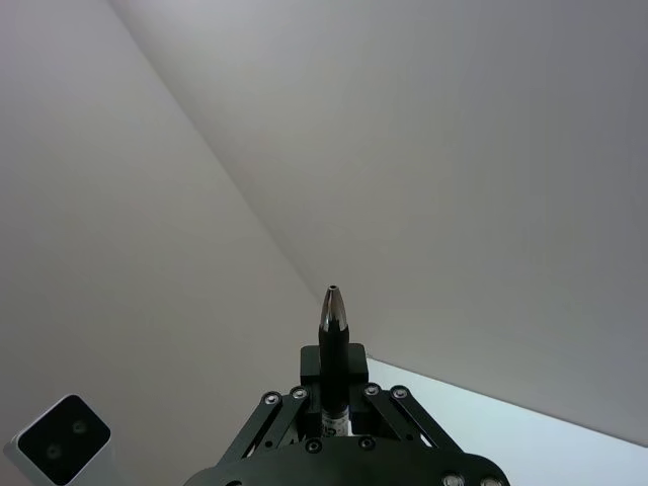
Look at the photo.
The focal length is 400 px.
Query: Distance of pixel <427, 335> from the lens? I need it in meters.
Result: Depth: 0.591 meters.
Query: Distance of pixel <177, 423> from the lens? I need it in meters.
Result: Depth: 0.743 meters.
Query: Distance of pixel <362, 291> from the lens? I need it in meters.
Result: Depth: 0.678 meters.
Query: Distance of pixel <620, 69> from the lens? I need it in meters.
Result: Depth: 0.220 meters.
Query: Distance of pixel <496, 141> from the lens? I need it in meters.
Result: Depth: 0.307 meters.
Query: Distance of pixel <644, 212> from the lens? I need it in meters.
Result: Depth: 0.256 meters.
